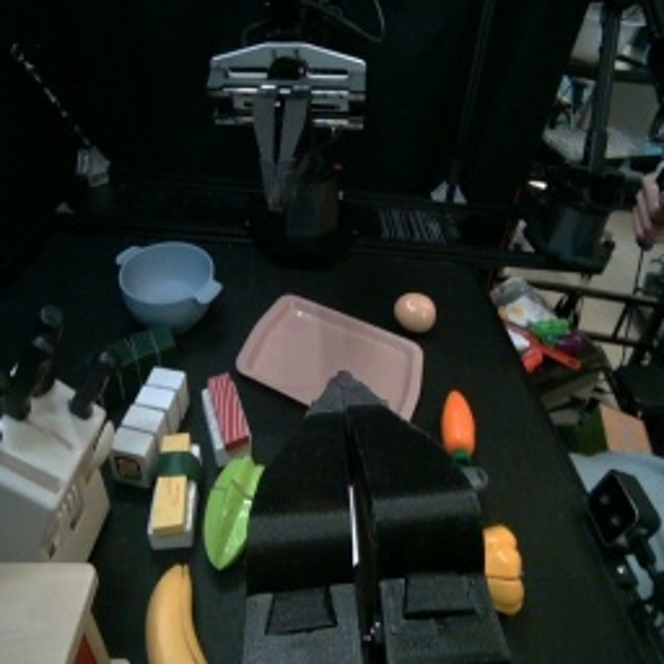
Give me the range from the camera to pixel (491, 203). 85.1 centimetres
Need depth of the salmon sushi @ (224, 411) from the camera. 40.5 centimetres
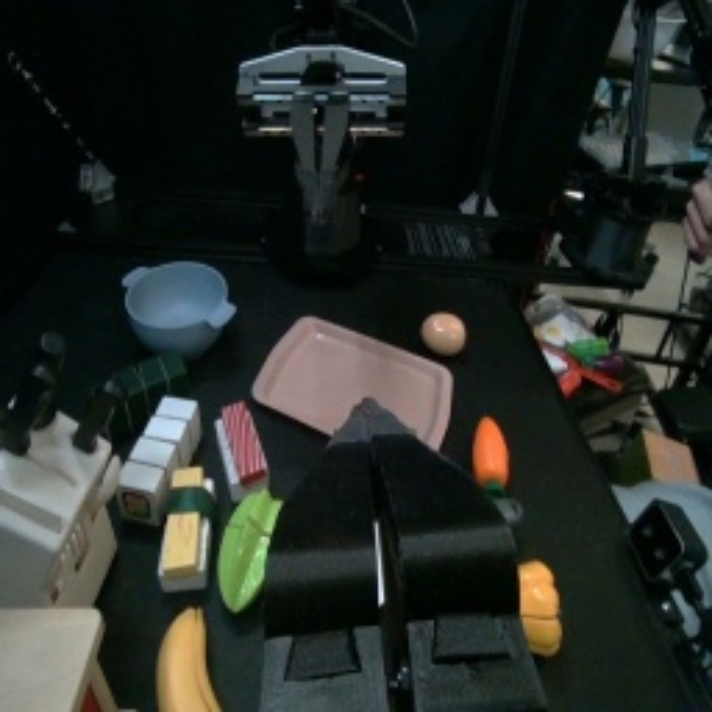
Give me the range from the camera to the blue bowl @ (173, 301). 53.8 centimetres
Need depth of the banana @ (182, 668) from the camera. 28.5 centimetres
